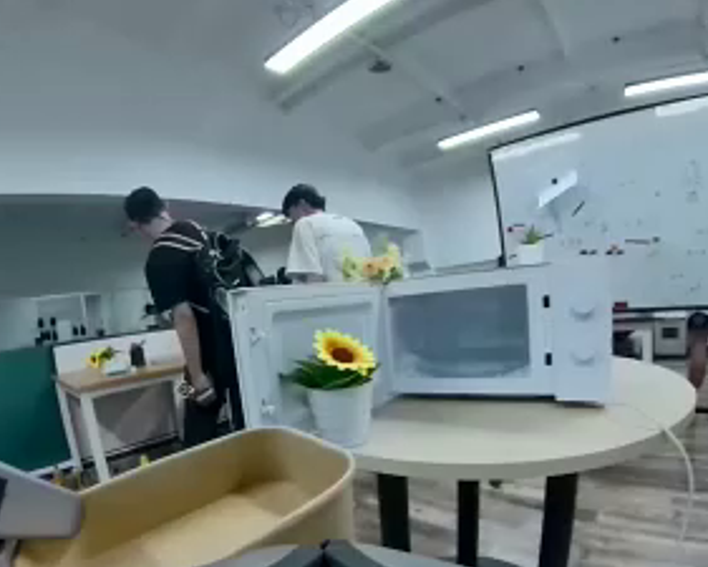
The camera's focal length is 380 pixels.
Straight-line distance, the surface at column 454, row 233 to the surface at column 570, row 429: 4.9 metres.
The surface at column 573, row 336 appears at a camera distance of 0.6 metres.
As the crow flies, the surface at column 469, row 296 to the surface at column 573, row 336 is 0.2 metres.
